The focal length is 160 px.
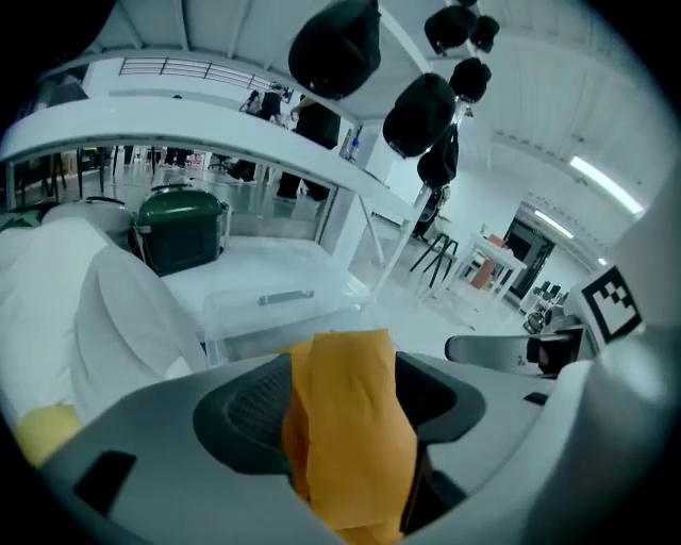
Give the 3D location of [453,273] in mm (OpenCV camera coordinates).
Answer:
(1102, -13, 1410)

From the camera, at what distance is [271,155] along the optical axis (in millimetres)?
225

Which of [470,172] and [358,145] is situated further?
[470,172]

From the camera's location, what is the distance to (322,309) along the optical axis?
0.585 metres

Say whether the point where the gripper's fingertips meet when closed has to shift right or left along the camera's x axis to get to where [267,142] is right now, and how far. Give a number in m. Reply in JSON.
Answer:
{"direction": "left", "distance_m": 0.133}

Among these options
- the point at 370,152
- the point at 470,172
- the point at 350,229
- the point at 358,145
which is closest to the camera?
the point at 358,145

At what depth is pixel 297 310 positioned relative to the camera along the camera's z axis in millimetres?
518

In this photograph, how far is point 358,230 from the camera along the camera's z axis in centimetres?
110.0

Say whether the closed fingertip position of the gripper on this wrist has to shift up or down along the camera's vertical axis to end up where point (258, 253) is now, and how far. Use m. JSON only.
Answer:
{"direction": "up", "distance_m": 0.151}

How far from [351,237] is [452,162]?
0.758 meters

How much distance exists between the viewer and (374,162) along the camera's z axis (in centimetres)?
84.3

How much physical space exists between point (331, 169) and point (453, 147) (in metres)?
0.515

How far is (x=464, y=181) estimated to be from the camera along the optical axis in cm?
273.1

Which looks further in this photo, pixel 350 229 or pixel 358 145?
pixel 350 229

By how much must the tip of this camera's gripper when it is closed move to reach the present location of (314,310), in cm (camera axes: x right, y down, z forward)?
(-10.9, 7.5, 44.8)

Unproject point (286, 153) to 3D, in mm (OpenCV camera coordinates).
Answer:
(-99, -215, 237)

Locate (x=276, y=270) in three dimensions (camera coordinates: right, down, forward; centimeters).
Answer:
(-28.3, -1.4, 65.2)

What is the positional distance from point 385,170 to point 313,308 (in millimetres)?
968

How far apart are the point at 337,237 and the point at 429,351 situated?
919mm

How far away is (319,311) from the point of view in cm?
57.5

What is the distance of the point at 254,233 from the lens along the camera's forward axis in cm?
84.0

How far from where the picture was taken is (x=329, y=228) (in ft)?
3.524

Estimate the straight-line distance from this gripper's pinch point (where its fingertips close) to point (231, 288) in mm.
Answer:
521

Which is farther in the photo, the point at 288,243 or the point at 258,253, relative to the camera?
the point at 288,243

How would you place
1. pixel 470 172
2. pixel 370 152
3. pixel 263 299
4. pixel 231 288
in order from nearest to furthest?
pixel 263 299 → pixel 231 288 → pixel 370 152 → pixel 470 172

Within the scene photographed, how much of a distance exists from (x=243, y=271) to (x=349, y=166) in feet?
1.707

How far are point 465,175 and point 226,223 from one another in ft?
14.077
